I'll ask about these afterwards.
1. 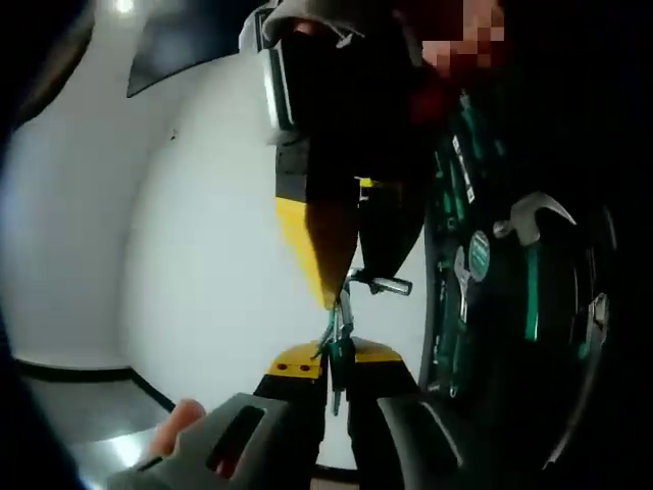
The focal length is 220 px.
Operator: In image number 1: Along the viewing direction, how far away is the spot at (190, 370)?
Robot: Approx. 67.0 cm.
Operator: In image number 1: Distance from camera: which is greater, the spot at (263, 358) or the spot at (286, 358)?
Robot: The spot at (263, 358).
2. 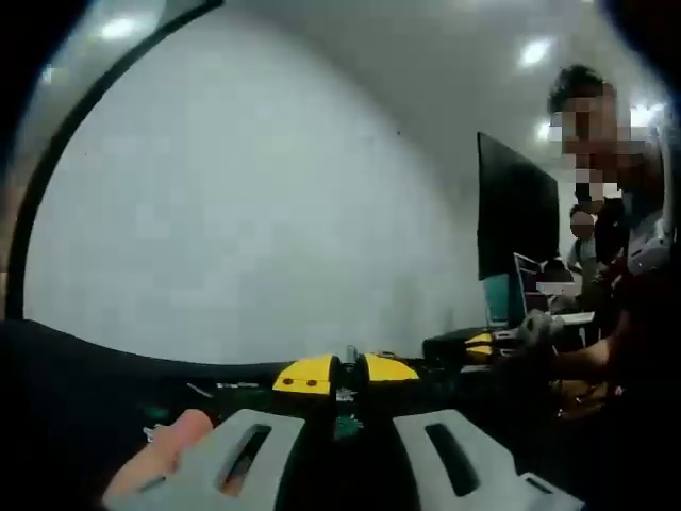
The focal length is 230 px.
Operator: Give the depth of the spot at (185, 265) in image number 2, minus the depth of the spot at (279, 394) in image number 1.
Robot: 40.3 cm.
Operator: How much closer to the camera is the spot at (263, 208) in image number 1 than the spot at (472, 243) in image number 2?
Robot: 138.9 cm.
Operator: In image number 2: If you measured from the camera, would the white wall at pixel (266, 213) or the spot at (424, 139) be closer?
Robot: The white wall at pixel (266, 213).
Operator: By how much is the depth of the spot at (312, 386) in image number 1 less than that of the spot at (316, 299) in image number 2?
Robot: 69.8 cm.
